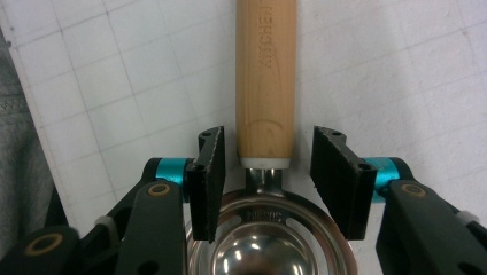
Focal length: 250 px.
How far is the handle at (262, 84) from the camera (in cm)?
9.6
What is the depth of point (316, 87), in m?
0.11
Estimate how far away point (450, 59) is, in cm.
10.1
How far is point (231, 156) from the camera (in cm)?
11.2
